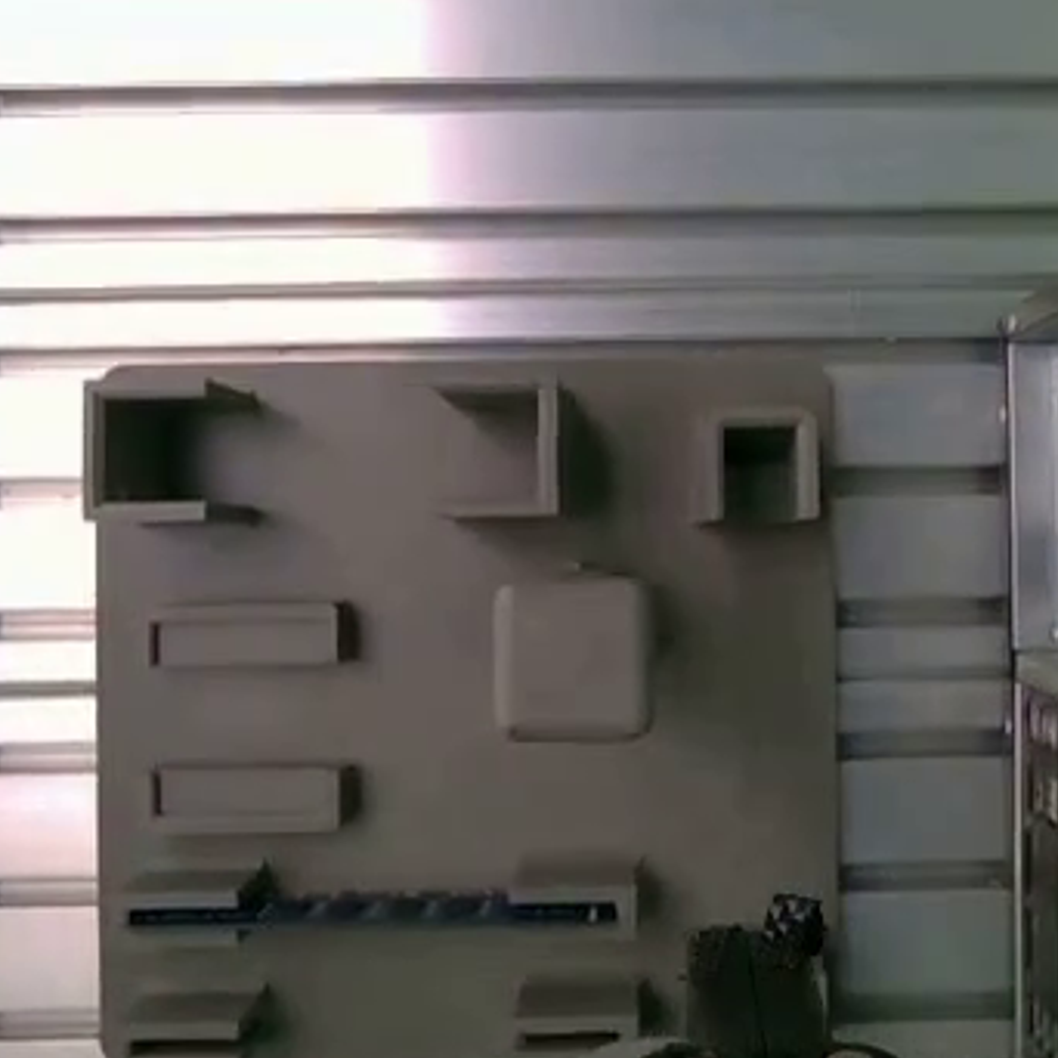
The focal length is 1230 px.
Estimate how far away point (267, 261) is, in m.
0.369
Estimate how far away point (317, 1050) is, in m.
0.357
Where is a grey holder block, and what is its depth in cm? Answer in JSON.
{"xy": [759, 453], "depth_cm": 34.7}
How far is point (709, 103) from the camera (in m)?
0.372
